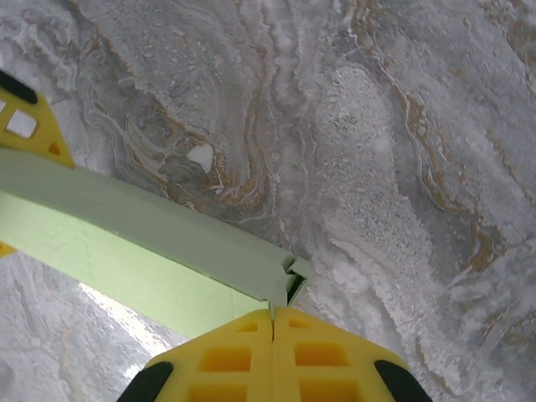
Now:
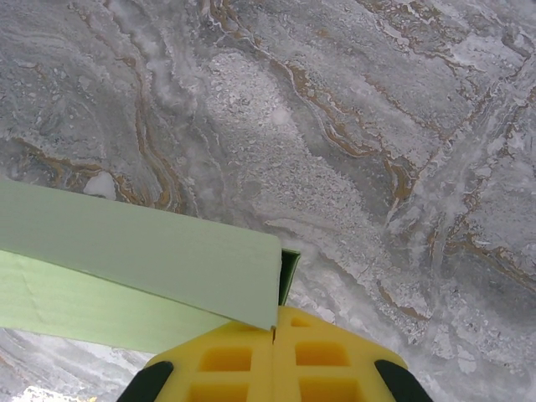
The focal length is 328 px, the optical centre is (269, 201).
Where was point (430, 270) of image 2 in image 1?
[478, 350]
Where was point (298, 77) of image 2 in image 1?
[414, 111]
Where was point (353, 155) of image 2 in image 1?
[440, 207]
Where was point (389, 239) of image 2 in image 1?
[446, 303]
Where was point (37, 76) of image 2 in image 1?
[182, 45]
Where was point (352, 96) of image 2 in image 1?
[463, 147]
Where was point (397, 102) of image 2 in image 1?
[512, 168]
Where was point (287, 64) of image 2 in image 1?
[408, 94]
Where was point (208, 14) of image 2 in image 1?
[347, 24]
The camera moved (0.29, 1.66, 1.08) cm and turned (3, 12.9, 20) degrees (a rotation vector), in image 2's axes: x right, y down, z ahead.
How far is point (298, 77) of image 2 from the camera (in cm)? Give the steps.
Same point in image 1: (414, 111)
Lens distortion: small
Without the rotation = (414, 111) rotated by (-3, -12.9, -20) degrees = (300, 105)
Disparity in y = 105 - 77 = 28 px
Pixels from centre = 105 - 201 = -96 px
Depth = (focal length * move down - pixels from centre * move ahead) / disparity = (328 * 1.66 - (-96) * 1.08) / 28 = (544.48 - (-103.68)) / 28 = 648.16 / 28 = 23.1 cm
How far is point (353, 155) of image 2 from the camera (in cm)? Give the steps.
Same point in image 1: (440, 207)
Lens distortion: small
Without the rotation = (440, 207) rotated by (-3, -12.9, -20) degrees = (351, 181)
Disparity in y = 181 - 155 = 26 px
Pixels from centre = 181 - 201 = -20 px
Depth = (focal length * move down - pixels from centre * move ahead) / disparity = (328 * 1.66 - (-20) * 1.08) / 26 = (544.48 - (-21.6)) / 26 = 566.08 / 26 = 21.8 cm
